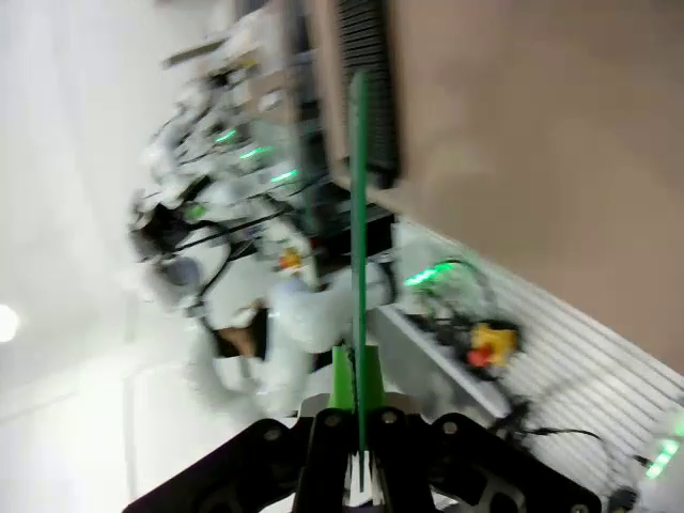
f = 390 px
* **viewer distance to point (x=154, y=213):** 70.6 cm
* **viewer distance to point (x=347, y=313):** 86.0 cm
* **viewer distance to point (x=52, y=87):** 322.3 cm
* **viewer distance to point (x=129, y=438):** 261.0 cm
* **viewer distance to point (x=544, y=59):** 33.0 cm
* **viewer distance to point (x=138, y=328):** 408.7 cm
